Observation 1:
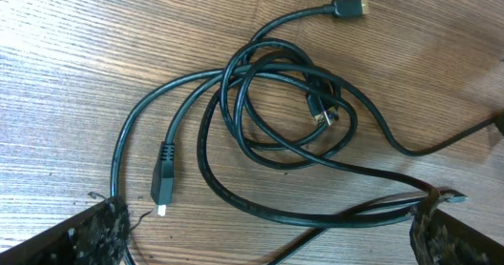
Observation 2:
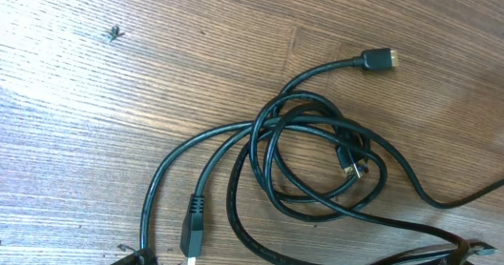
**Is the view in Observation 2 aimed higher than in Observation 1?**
Yes.

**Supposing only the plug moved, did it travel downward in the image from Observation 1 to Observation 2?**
Yes.

